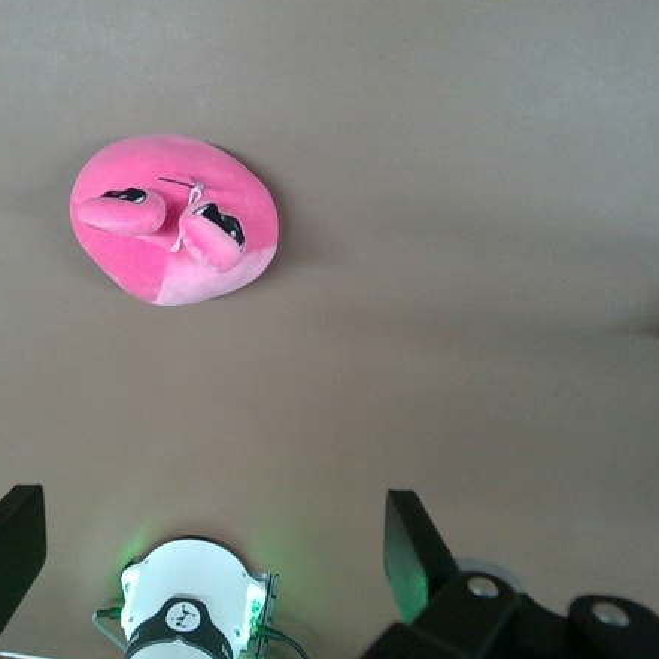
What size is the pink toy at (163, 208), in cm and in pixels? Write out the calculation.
True span ≈ 16.4 cm
Edges: (104, 149), (240, 285)
Span in pixels = √((240 − 104)² + (285 − 149)²) = 192 px
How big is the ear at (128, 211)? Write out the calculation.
True span ≈ 6.3 cm
Edges: (76, 211), (164, 211)
Span in pixels = 164 − 76 = 88 px
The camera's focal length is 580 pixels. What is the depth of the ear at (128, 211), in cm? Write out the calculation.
Distance from the camera = focal length × true span ÷ span in pixels = 580 × 6.3 ÷ 88 = 41.5 cm
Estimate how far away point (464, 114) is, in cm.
53.5
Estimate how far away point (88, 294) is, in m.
0.619
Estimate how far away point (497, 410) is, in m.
0.625
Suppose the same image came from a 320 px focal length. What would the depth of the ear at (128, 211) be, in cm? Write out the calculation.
Distance from the camera = focal length × true span ÷ span in pixels = 320 × 6.3 ÷ 88 = 22.9 cm
